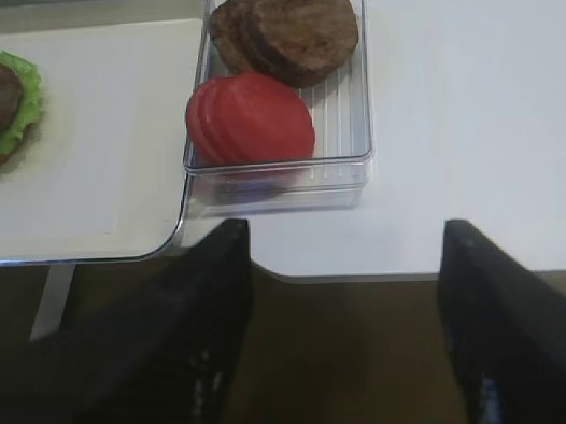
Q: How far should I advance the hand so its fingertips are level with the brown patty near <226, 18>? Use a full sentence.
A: Along the gripper's pointing direction, the brown patty near <226, 18> lies ahead of the fingertips by 13.2 inches.
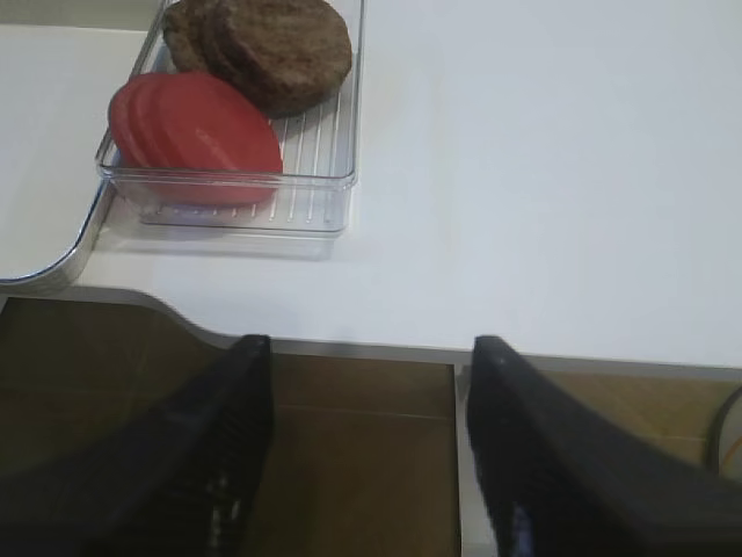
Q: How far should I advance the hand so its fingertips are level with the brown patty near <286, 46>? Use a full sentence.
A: Along the gripper's pointing direction, the brown patty near <286, 46> lies ahead of the fingertips by 11.1 inches.
